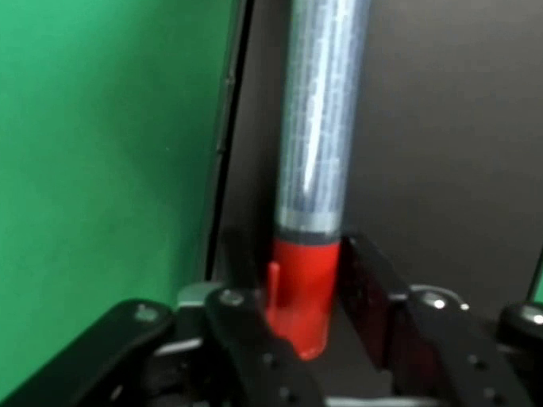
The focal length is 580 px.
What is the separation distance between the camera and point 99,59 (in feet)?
0.740

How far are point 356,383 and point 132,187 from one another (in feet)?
0.391

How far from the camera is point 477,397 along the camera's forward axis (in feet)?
0.309

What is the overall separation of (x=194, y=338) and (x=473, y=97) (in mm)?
101

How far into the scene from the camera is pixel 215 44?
0.228 m

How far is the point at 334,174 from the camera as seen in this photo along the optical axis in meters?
0.150

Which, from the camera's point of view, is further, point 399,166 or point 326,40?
point 399,166

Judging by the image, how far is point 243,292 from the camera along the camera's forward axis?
0.428 feet

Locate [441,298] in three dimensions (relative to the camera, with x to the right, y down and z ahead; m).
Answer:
(0.037, 0.021, 0.134)

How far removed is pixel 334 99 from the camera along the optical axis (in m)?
0.143

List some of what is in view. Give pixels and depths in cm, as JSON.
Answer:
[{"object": "marker", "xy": [325, 94], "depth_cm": 14.2}]

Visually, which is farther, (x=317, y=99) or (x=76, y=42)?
(x=76, y=42)

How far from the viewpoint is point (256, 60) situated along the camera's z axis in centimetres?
15.3

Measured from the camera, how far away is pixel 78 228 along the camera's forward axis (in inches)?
9.61

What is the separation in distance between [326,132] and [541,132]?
0.066 metres

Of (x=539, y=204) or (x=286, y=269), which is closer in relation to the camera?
(x=286, y=269)

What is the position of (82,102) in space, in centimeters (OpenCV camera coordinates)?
(-7.7, -4.1, 23.0)

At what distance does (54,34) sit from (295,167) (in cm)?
13.0
